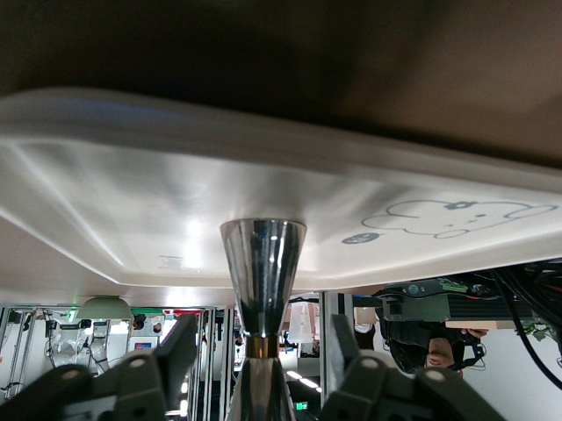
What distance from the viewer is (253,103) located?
0.233 ft

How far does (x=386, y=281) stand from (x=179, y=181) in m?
0.228

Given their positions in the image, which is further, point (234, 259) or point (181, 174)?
point (234, 259)

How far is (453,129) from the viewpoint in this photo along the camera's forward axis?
0.265 feet

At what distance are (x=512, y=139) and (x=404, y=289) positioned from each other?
43.3cm

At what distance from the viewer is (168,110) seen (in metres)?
0.063

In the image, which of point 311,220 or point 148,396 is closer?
point 148,396

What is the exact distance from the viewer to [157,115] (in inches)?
2.44

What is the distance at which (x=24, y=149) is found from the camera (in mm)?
79

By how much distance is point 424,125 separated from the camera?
0.079m

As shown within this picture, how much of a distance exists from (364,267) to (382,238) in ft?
0.394

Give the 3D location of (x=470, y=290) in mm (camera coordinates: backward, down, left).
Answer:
(-371, 84, -204)

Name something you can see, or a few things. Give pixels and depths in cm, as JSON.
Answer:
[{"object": "shiny hourglass-shaped metal cup", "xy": [261, 263], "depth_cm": 14.3}, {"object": "tray", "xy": [133, 175], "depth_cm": 9.5}]

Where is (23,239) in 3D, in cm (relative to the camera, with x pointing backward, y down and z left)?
(-19.5, 1.4, 15.1)

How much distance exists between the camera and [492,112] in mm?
74

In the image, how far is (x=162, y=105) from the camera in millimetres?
63

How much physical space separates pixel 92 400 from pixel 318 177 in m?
0.097

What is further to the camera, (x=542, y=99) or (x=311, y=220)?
(x=311, y=220)
